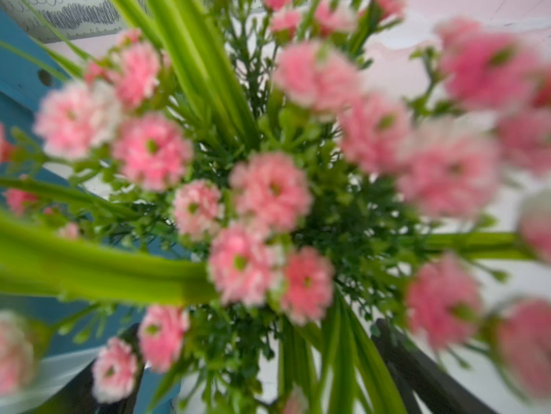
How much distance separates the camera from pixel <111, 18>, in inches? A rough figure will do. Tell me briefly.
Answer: Pixel <111, 18> appears at a camera distance of 13 inches.
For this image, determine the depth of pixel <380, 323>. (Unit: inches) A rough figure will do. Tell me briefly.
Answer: From where the picture was taken, pixel <380, 323> is about 4 inches away.
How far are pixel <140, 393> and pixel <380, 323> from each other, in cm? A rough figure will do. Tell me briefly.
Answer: The 3D distance between pixel <140, 393> and pixel <380, 323> comes to 16 centimetres.
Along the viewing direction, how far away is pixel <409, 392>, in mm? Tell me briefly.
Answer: Relative to the camera, pixel <409, 392> sits at a depth of 79 millimetres.
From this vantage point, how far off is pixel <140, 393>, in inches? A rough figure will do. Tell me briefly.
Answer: The range from the camera to pixel <140, 393> is 6 inches.
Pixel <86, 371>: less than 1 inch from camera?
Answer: no
